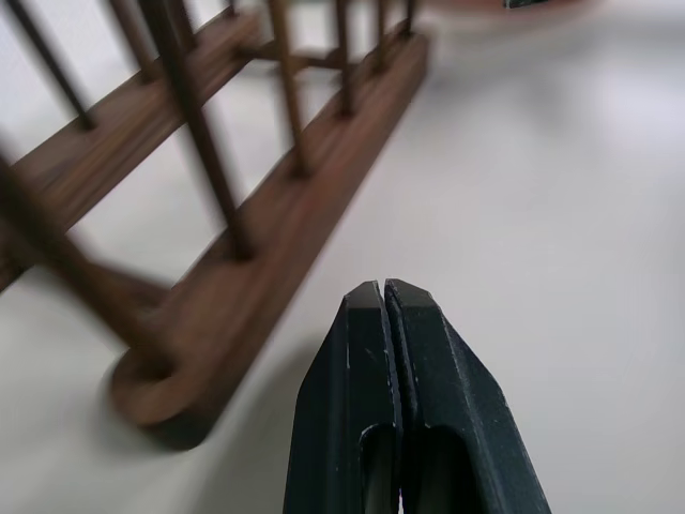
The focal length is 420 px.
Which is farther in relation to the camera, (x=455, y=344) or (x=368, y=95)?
(x=368, y=95)

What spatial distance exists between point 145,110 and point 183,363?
132 mm

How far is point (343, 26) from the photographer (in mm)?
138

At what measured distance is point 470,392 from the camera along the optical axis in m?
0.064

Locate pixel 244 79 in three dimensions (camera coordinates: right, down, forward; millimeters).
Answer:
(-52, -95, 225)

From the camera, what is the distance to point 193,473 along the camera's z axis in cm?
9.8

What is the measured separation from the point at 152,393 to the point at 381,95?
0.453ft

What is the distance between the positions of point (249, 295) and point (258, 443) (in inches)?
1.43

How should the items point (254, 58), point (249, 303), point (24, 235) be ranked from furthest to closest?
point (254, 58), point (249, 303), point (24, 235)

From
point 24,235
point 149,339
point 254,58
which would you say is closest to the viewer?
point 24,235

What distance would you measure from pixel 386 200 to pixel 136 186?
0.102 m

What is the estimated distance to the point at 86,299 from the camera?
2.82 inches

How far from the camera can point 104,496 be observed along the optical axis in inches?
3.77

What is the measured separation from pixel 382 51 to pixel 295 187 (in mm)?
82

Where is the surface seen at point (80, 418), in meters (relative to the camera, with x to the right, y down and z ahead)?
(-0.067, 0.041, 0.108)

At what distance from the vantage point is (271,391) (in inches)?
4.34

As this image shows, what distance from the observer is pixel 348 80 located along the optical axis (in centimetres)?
15.2

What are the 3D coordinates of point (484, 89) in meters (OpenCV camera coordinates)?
(0.068, -0.081, 0.202)

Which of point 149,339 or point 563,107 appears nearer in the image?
point 149,339

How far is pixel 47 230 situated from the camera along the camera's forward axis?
0.061 meters

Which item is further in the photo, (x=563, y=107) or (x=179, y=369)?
(x=563, y=107)

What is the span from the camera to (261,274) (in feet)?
0.372

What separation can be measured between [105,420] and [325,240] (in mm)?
81
